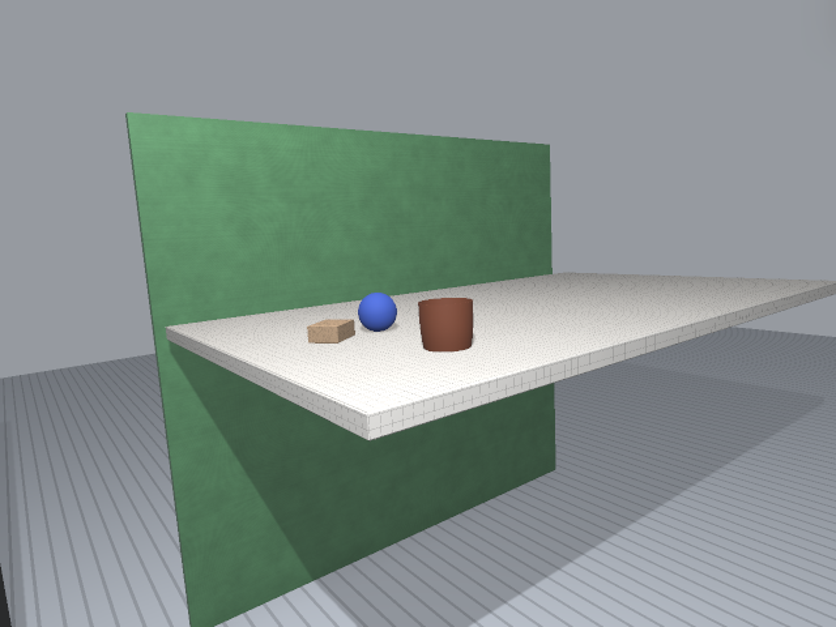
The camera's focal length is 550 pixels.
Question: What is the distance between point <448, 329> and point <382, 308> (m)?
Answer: 0.203

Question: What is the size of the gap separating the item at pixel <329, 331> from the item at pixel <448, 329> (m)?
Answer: 0.132

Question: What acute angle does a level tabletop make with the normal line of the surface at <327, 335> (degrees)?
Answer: 0

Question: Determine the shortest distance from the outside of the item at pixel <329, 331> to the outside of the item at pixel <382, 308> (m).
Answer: 0.012

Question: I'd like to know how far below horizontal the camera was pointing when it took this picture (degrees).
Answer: 8

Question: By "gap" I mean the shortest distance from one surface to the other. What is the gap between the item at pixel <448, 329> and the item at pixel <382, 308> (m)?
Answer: 0.089

